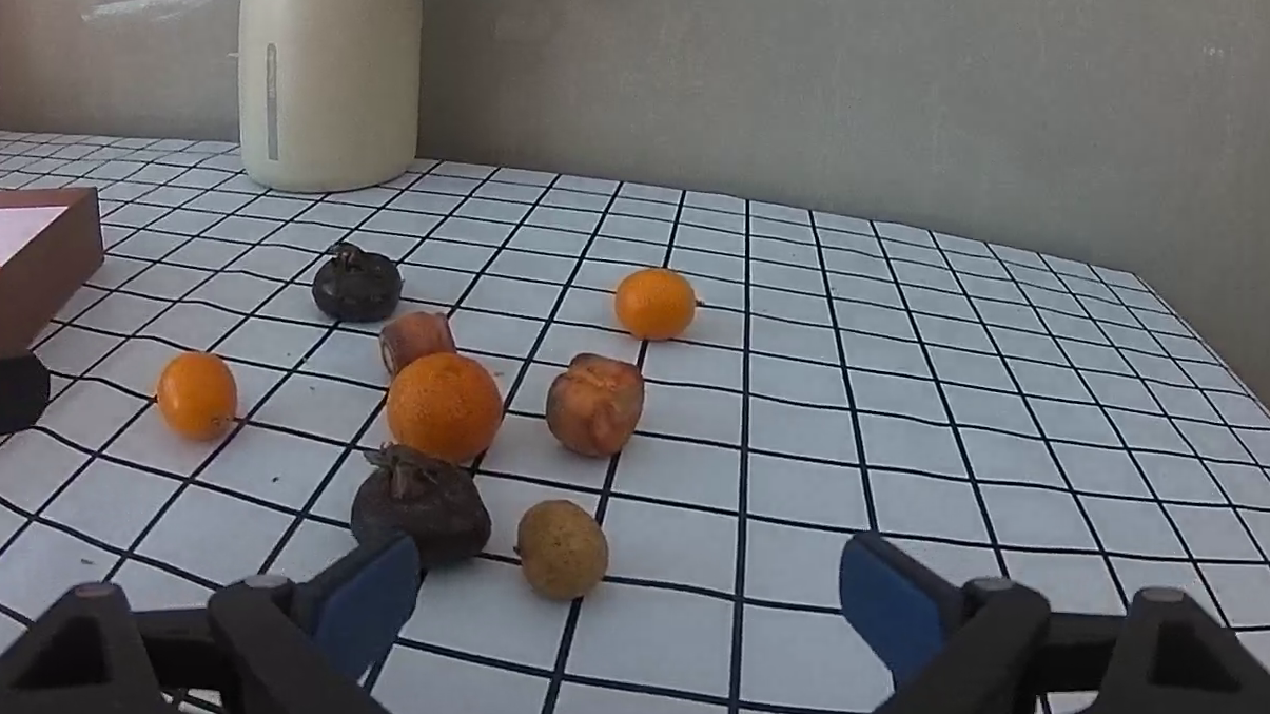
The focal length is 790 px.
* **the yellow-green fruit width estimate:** 2.6 cm
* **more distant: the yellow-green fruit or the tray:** The tray
